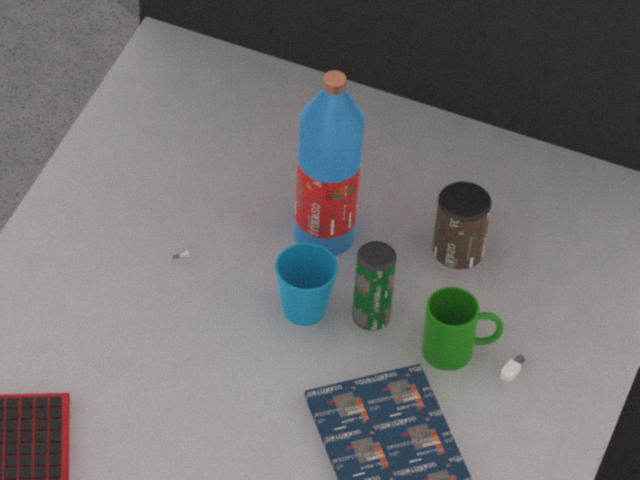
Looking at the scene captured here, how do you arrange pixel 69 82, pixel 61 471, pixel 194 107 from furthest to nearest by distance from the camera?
pixel 69 82
pixel 194 107
pixel 61 471

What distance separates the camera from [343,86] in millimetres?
3045

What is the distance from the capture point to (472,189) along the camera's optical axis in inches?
125.96

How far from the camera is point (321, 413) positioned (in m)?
3.052

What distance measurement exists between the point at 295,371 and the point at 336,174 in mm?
272

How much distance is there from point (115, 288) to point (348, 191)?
0.351 m

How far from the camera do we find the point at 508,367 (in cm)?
311.8

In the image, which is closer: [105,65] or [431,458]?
[431,458]

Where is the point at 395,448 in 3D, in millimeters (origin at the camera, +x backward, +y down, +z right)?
(-3020, 273, 99)

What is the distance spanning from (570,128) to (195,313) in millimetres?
634

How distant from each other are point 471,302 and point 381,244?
0.474ft

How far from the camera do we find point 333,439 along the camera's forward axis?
3025 mm

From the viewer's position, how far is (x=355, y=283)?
311.8 cm

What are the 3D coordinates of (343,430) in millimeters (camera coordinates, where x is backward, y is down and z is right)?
(-3035, 251, 31)

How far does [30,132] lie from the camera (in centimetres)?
458.0

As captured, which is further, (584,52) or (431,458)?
(584,52)

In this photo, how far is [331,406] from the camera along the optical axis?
120.49 inches
